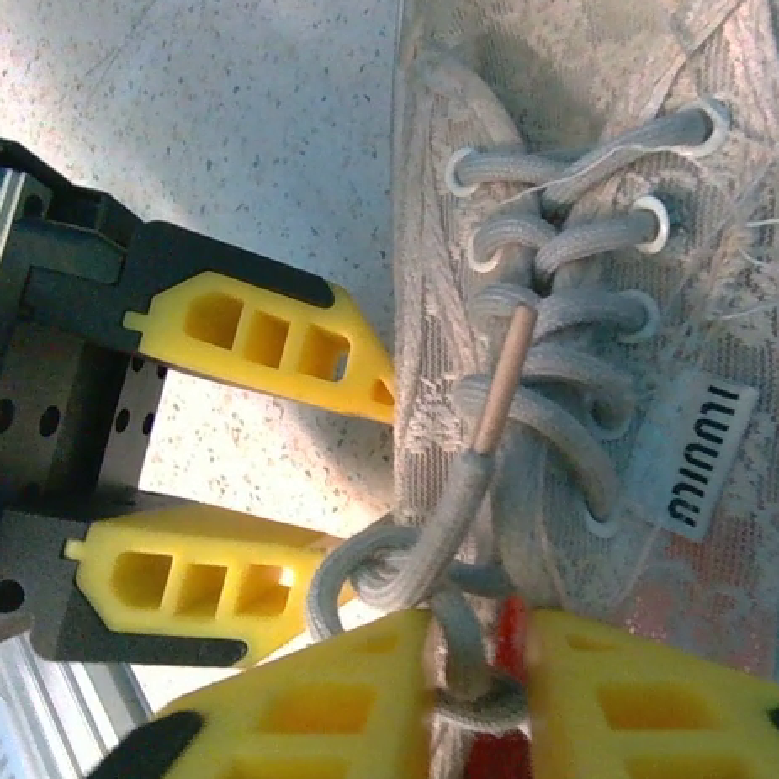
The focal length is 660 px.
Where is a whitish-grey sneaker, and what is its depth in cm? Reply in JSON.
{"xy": [739, 239], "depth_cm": 10.0}
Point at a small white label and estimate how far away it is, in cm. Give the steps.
Location: (695, 458)
Edge pixels: (656, 523), (713, 375)
Size in pixels = √((713 - 656)² + (523 - 375)²) = 159 px
Physical size ≈ 2.4 cm
Depth = focal length · physical size / size in pixels = 660 · 2.4 / 159 = 10.0 cm
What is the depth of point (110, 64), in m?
0.279
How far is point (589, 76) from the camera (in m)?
0.117
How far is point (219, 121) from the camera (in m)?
0.239
